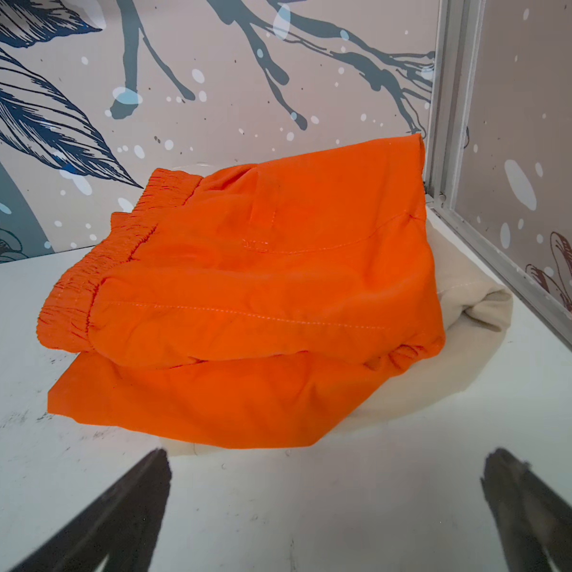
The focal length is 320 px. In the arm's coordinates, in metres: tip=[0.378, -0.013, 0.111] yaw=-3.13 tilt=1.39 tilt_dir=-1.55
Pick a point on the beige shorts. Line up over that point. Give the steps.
Beige shorts: pixel (466, 317)
Going straight down, the gripper lands: below the image
Gap right in the image: about 0.096 m
Gap up in the image: about 0.119 m
Image right, in the arm's axes = (cos(yaw), sin(yaw)) = (cos(-3.13), sin(-3.13)) = (-1.000, -0.012)
Image up, in the arm's axes = (-sin(yaw), cos(yaw)) = (0.012, -1.000)
Move = gap right * image right + gap up * image up = 0.096 * (-1.000, -0.012) + 0.119 * (0.012, -1.000) = (-0.095, -0.120) m
Goal = tip + move = (0.378, -0.013) + (-0.095, -0.120) = (0.283, -0.133) m
Distance to move = sqrt((-0.095)^2 + (-0.120)^2) = 0.153 m
Already lined up (within 0.02 m)? 0.153 >= 0.02, so no
